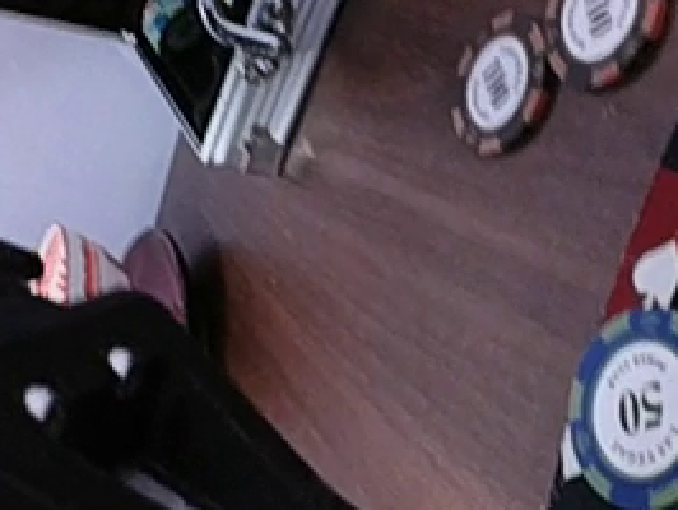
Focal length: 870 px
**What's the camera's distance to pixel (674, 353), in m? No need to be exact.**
roughly 0.15 metres

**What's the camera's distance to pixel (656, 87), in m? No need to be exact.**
roughly 0.18 metres

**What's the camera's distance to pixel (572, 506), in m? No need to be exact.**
roughly 0.18 metres

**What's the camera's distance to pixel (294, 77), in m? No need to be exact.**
roughly 0.34 metres

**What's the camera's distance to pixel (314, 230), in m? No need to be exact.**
roughly 0.32 metres

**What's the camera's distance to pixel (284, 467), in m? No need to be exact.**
roughly 0.12 metres

